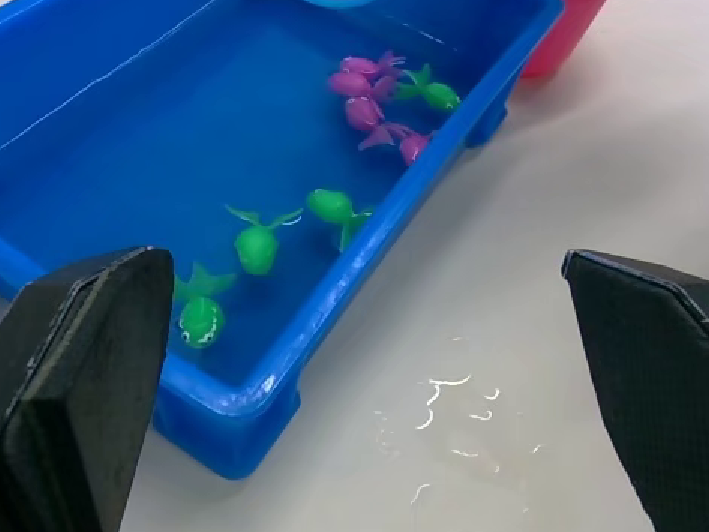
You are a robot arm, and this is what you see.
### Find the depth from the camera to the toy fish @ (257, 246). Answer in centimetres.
approx. 25.8cm

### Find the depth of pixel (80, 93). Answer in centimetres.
approx. 29.3cm

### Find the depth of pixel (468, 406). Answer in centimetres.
approx. 25.5cm

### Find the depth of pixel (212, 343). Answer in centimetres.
approx. 24.2cm

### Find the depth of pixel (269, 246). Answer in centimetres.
approx. 26.2cm

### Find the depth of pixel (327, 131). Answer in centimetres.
approx. 31.8cm

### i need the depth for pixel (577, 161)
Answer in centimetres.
approx. 35.6cm

